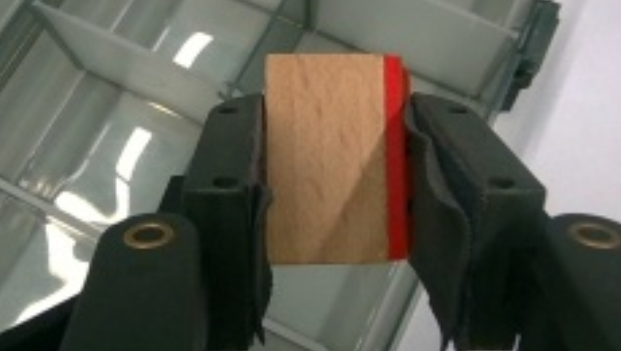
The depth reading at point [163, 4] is 21.0 cm.
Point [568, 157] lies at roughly 19.4 cm from the camera.
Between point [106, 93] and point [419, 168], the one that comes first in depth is point [419, 168].
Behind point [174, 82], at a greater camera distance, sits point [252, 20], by 3.9 cm.
